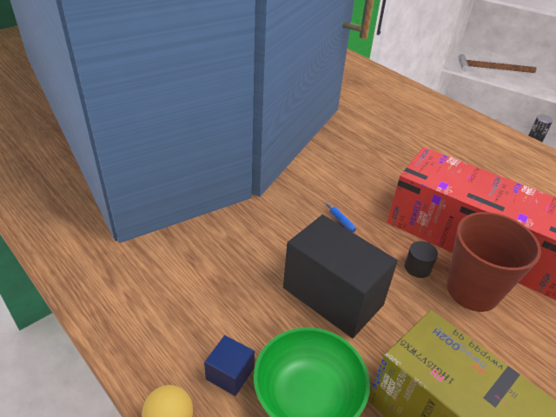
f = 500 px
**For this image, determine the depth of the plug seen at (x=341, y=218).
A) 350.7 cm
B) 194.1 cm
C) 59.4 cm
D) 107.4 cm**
C)

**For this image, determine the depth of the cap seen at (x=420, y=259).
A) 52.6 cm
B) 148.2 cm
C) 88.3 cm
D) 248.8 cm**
A)

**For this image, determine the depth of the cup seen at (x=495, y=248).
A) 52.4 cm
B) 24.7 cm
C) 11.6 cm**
A)

